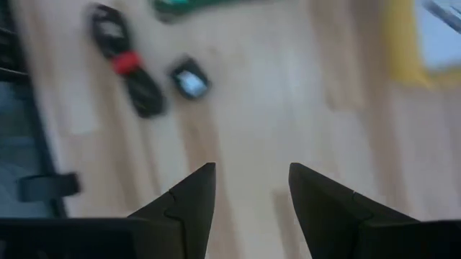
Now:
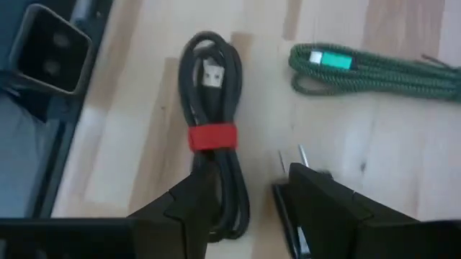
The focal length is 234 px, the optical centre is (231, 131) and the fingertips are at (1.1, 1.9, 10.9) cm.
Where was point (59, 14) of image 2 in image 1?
out of view
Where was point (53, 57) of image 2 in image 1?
[2, 53]
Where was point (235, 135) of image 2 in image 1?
[137, 56]
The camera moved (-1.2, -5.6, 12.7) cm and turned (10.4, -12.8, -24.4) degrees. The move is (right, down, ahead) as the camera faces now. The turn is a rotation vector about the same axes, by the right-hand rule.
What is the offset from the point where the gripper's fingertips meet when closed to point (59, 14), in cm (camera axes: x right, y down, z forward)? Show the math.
Match in image 1: out of view, so can't triangulate
Estimated depth ≈ 15.5 cm
Right of the camera ≈ -11.5 cm
Down from the camera ≈ -7.9 cm
Offset = (right, down, depth) − fingertips = (-11.5, -7.9, 15.5) − (1.1, 1.9, 10.9) = (-12.6, -9.8, 4.6) cm
If I closed now, would that point be between the fingertips? no
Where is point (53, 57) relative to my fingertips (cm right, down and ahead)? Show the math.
Match in image 1: (2, 53)
Lens distortion: small
Without the rotation = (2, 53) rotated by (-10.4, 12.8, 24.4) degrees = (128, 45)
Disparity in x = 128 − 53 = 75 px
Pixels from centre = 128 − 231 = -103 px
Depth = (focal length × move right − pixels from centre × move ahead) ÷ disparity = (234 × (-1.2) − (-103) × 12.7) ÷ 75 = (-280.8 − (-1308.1)) ÷ 75 = 1027.3 ÷ 75 = 13.7 cm
Right of the camera = (x − centre x) × depth ÷ focal length = (53 − 231) × 13.7 ÷ 234 = -10.4 cm
Down from the camera = (y − centre y) × depth ÷ focal length = (57 − 131) × 13.7 ÷ 234 = -4.3 cm
Offset = (right, down, depth) − fingertips = (-10.4, -4.3, 13.7) − (1.1, 1.9, 10.9) = (-11.5, -6.2, 2.8) cm
If I closed now, would that point be between the fingertips? no
